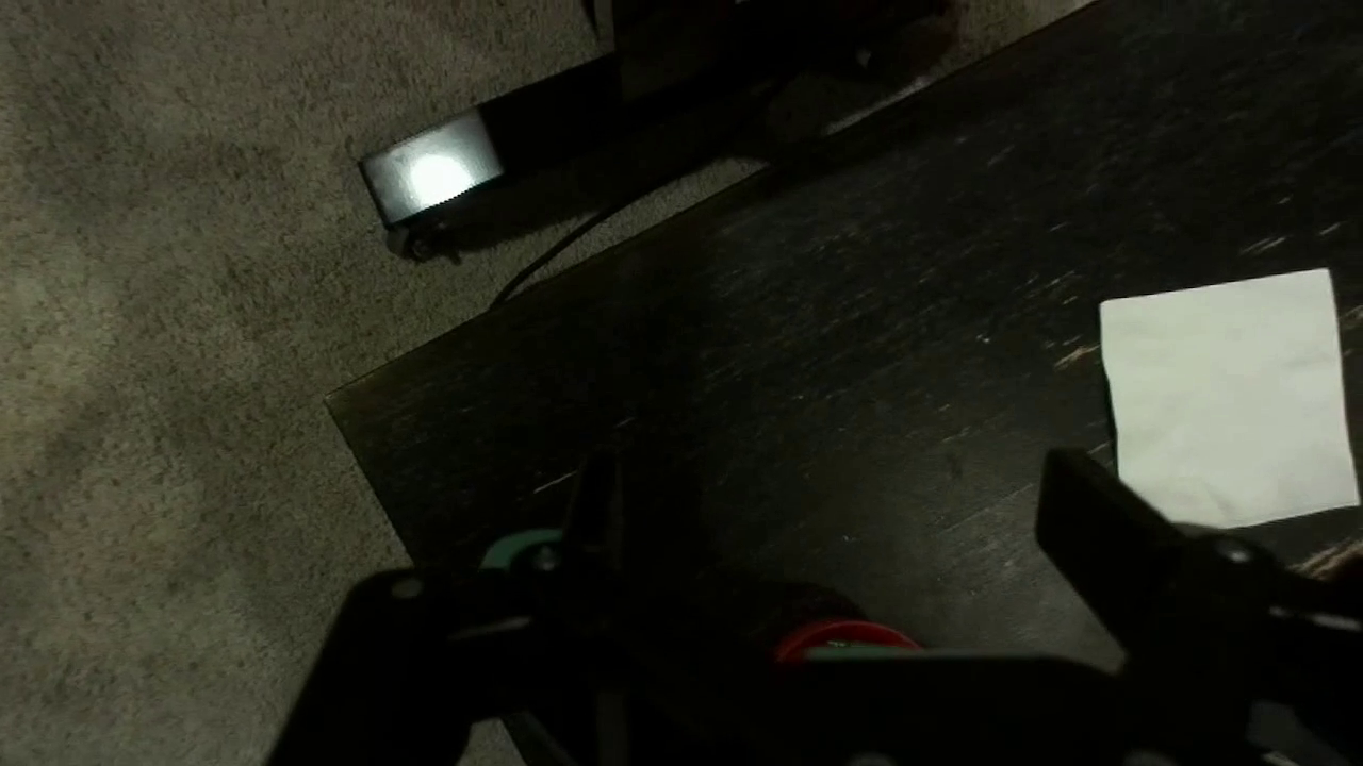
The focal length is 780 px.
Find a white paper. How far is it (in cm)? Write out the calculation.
Location: (1225, 403)
Edges: (1212, 285), (1246, 526)
Size in the image = sqrt((1246 - 1212)**2 + (526 - 285)**2) = 243 px
Actual size ~ 16.7 cm
Distance from the camera = focal length * actual size / size in the image = 780 * 16.7 / 243 = 53.6 cm
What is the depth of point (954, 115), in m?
0.514
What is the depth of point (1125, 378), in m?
0.525
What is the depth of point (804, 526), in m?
0.514
